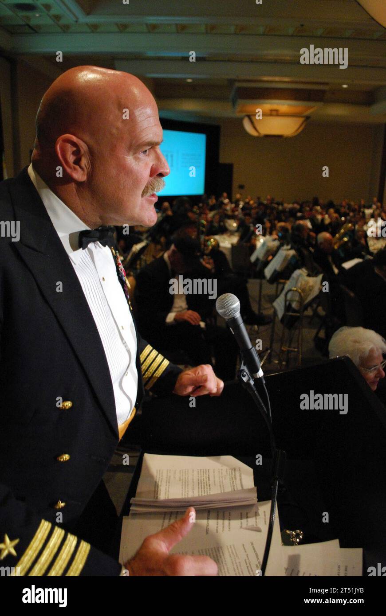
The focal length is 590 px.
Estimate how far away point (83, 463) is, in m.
0.911
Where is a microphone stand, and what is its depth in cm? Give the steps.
Location: (274, 450)
Opposite edges: (243, 359), (263, 573)
Size in the image = sqrt((263 - 243)^2 + (573 - 359)^2) = 215 px
Actual size: about 36.0 cm
Distance from the camera = focal length * actual size / size in the image = 590 * 36.0 / 215 = 98.8 cm
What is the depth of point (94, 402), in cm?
89.7
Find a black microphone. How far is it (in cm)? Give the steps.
Location: (239, 333)
Opposite edges: (223, 294), (262, 382)
Size in the image = sqrt((262 - 223)^2 + (382 - 294)^2) = 96 px
Actual size: about 15.4 cm
Distance from the camera = focal length * actual size / size in the image = 590 * 15.4 / 96 = 94.6 cm
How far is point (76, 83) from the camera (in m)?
0.867
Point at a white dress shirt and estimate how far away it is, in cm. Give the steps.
Location: (99, 298)
Opposite edges: (30, 164), (132, 410)
Size in the image = sqrt((132 - 30)^2 + (410 - 164)^2) = 266 px
Actual size: about 43.8 cm
Distance from the camera = focal length * actual size / size in the image = 590 * 43.8 / 266 = 97.2 cm
